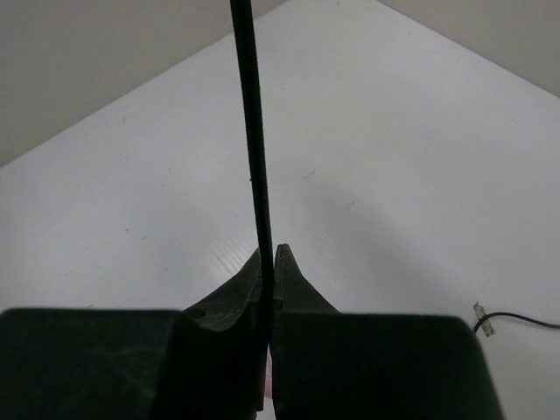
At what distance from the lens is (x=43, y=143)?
0.487 m

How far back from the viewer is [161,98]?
0.510 m

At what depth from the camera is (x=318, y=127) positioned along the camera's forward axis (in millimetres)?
458

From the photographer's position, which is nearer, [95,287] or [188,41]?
[95,287]

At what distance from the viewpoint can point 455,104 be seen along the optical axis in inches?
17.98

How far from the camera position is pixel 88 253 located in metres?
0.397

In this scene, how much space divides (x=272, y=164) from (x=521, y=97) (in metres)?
0.344

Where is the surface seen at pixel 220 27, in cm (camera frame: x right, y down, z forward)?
(-11.0, -29.3, 55.5)

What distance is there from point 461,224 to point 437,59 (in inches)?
10.58

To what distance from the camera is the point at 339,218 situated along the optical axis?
0.391 metres

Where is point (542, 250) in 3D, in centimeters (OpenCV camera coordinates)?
(26.5, 4.5, 35.3)

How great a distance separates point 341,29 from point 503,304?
0.459 m

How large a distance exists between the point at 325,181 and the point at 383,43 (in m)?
0.270

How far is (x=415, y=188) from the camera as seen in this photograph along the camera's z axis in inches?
15.81

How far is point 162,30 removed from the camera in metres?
0.498

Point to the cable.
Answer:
(249,131)

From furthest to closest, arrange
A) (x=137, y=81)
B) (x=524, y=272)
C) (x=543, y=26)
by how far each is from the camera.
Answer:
(x=137, y=81) > (x=543, y=26) > (x=524, y=272)

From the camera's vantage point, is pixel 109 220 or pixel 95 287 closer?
pixel 95 287
